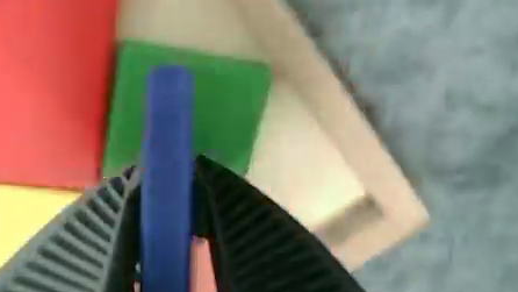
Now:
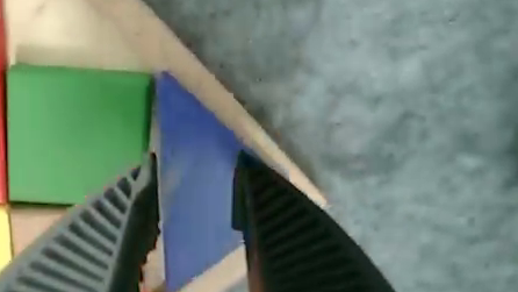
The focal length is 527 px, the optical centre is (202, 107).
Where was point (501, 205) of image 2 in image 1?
out of view
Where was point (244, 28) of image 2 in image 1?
[368, 22]
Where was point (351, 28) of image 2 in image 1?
[478, 32]
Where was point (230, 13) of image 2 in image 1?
[356, 5]
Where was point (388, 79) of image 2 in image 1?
[506, 90]
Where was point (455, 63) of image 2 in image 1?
out of view
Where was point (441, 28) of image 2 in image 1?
out of view
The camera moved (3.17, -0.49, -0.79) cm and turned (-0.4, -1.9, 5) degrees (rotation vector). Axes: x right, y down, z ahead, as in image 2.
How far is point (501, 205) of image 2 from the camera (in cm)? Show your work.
In image 1: out of view, so can't triangulate
Depth by eye ≈ 15.1 cm
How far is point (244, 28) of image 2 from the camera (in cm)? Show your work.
In image 1: (368, 22)
Lens distortion: small
With the camera's turn undone = (368, 22) rotated by (0.4, 1.9, -5) degrees = (379, 2)
Shift in x = 379 - 244 = 135 px
Pixels from centre = 379 - 202 = 177 px
Depth = (focal length · move right - pixels from centre · move ahead) / shift = (527 · 3.17 - 177 · (-0.79)) / 135 = (1670.59 - (-139.83)) / 135 = 1810.42 / 135 = 13.4 cm
